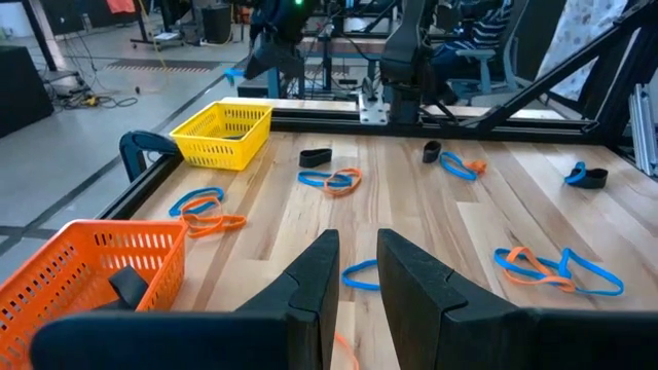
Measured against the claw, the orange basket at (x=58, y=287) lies left.
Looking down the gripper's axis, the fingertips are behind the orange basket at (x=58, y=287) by 0.140 m.
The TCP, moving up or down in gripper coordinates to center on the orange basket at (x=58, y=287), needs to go 0.122 m down.
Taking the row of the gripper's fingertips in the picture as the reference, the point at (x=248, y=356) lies below it.
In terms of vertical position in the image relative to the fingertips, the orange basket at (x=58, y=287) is further down.
